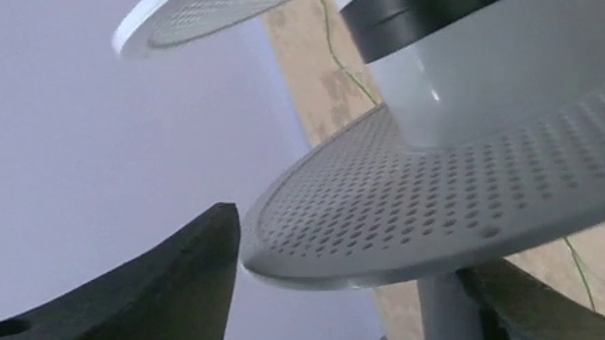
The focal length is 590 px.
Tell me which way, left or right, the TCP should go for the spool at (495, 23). right
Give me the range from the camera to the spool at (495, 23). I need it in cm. 12.1 cm
